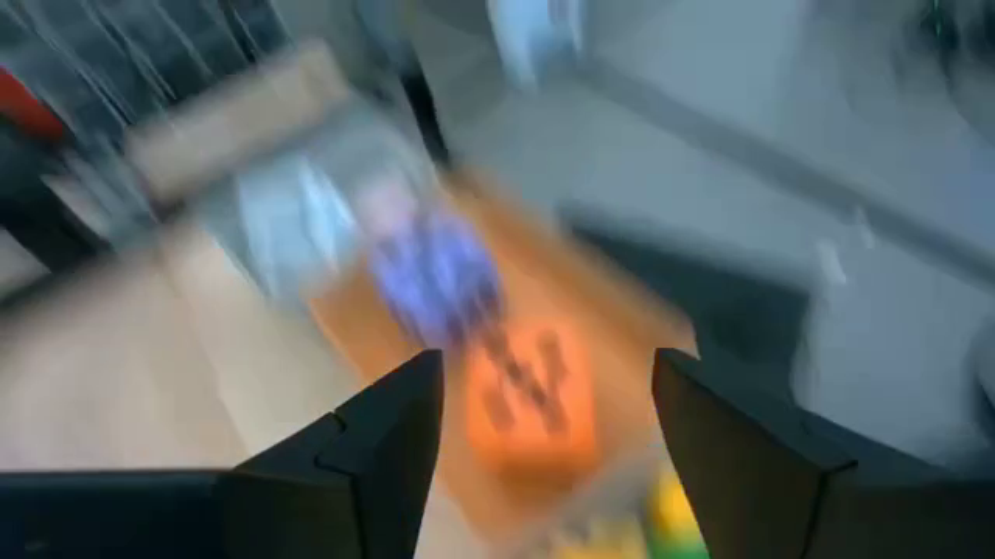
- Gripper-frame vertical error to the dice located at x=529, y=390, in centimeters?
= down by 11.1
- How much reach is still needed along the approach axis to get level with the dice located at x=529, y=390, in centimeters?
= 16.4
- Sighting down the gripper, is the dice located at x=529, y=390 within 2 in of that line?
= no
